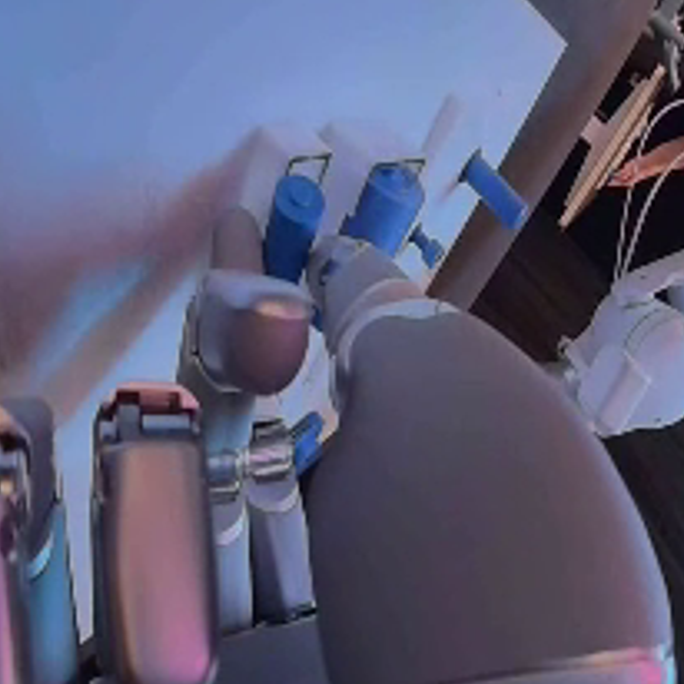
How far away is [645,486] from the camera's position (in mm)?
1477

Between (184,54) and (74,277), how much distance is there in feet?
0.167

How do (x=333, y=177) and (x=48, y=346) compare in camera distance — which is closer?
(x=48, y=346)

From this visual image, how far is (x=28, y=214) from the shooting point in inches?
3.10

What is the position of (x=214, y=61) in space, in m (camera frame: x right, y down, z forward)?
(-0.029, -0.053, 0.095)

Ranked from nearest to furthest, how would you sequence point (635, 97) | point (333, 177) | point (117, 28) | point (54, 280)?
point (117, 28)
point (54, 280)
point (333, 177)
point (635, 97)

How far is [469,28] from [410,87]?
0.040 metres

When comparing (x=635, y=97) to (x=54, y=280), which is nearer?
(x=54, y=280)

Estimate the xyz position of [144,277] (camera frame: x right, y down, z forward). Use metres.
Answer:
(-0.056, -0.015, 0.119)

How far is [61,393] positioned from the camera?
0.386ft

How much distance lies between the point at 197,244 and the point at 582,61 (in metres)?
0.402

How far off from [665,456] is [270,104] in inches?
86.97

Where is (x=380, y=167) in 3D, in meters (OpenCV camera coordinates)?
(0.013, -0.048, 0.148)

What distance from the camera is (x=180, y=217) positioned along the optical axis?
117 mm

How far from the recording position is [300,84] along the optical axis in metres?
0.121

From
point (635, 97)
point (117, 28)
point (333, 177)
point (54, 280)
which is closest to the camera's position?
point (117, 28)

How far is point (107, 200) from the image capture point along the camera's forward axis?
94 millimetres

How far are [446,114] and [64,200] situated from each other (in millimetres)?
172

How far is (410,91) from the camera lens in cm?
16.6

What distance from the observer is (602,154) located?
1.360 metres

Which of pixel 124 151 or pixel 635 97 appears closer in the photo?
pixel 124 151

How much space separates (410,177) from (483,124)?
115mm

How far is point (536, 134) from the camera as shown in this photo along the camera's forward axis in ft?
1.267
